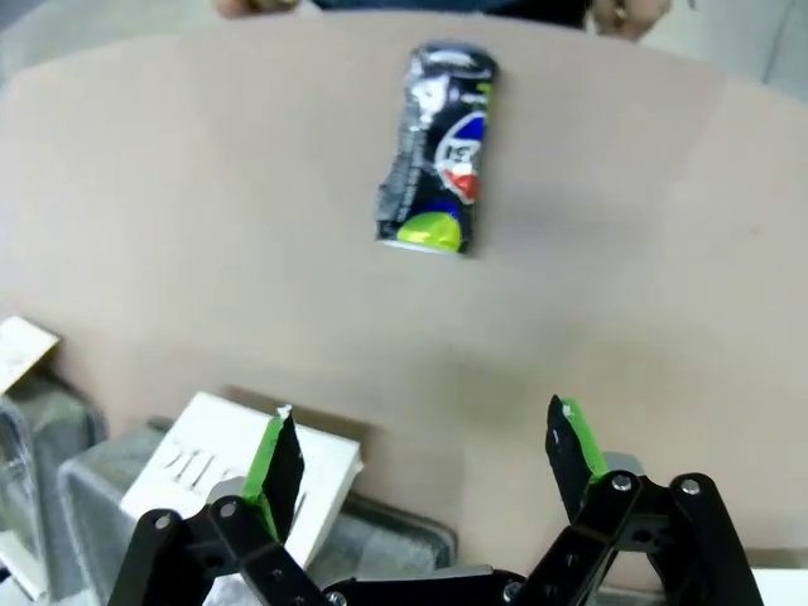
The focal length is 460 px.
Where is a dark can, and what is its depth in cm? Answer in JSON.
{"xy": [438, 152], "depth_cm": 22.0}
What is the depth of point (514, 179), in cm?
24.9
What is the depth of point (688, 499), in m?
0.09
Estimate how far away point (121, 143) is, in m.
0.35
